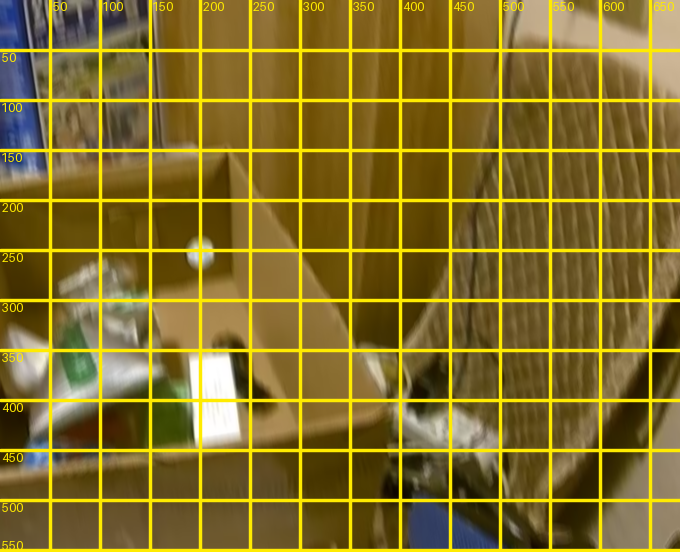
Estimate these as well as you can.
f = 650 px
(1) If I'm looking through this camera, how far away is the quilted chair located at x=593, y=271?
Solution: Somewhere near 73.4 centimeters.
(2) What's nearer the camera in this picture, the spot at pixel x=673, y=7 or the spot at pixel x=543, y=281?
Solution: Should be the spot at pixel x=673, y=7.
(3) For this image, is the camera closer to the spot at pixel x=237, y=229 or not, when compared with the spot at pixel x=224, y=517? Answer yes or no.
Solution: No
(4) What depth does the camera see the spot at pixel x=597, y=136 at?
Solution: The spot at pixel x=597, y=136 sits about 72.8 centimeters away.
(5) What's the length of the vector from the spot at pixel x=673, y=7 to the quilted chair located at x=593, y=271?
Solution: It comes to 31.8 centimeters.
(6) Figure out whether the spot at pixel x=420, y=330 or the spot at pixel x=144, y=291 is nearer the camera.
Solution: the spot at pixel x=144, y=291
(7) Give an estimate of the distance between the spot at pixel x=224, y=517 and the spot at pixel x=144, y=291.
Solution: Approximately 33.9 centimeters.
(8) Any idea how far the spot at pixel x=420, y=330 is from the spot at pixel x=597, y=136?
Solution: ~48.4 centimeters
